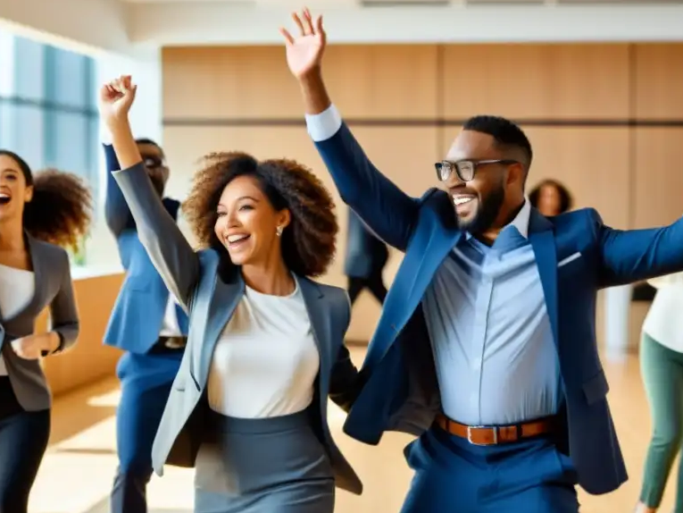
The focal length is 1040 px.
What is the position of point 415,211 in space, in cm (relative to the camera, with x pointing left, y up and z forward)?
(-19, 12, 268)

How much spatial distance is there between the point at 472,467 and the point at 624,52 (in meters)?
8.71

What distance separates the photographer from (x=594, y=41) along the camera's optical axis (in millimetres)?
10400

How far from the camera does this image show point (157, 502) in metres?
5.30

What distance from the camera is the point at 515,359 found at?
2.47 meters

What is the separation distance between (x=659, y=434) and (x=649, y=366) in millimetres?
288

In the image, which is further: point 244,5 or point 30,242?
point 244,5

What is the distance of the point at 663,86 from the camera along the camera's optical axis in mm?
10422

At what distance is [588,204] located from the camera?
10.7 metres

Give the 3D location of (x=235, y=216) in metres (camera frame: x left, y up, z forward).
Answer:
(0.27, 0.10, 2.71)

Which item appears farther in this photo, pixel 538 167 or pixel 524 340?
pixel 538 167

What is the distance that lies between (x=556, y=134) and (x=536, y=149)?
0.26m

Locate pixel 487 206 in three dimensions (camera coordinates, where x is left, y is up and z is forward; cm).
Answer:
(-36, 12, 253)

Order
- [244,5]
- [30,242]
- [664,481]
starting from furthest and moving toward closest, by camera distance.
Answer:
[244,5] → [664,481] → [30,242]

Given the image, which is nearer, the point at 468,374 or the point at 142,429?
the point at 468,374

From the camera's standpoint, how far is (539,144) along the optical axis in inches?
420

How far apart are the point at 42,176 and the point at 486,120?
1978 millimetres

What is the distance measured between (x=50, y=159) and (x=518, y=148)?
840 cm

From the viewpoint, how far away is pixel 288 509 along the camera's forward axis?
2467 millimetres

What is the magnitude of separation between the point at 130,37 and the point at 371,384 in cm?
886

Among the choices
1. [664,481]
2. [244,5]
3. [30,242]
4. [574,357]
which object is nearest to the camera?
[574,357]

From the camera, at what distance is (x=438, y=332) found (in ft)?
8.42

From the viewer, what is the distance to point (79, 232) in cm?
400
